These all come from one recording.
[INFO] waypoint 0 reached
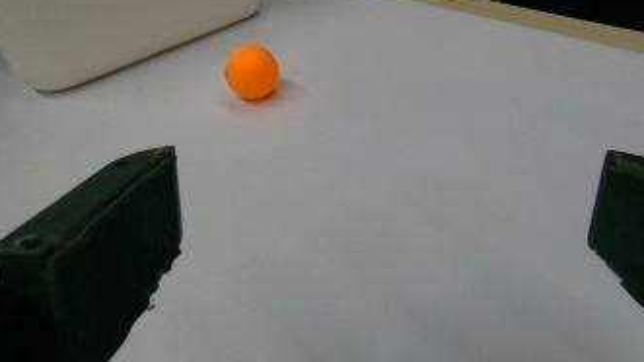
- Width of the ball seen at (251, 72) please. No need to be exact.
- 4 centimetres.
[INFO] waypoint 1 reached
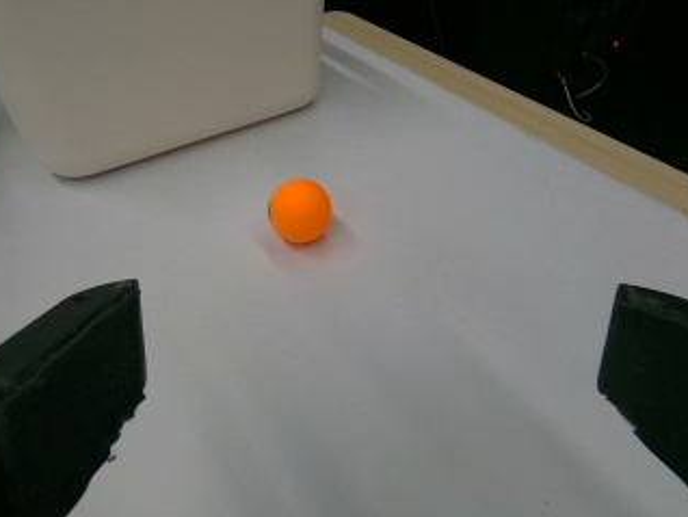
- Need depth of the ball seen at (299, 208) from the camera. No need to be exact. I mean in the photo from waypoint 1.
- 28 centimetres.
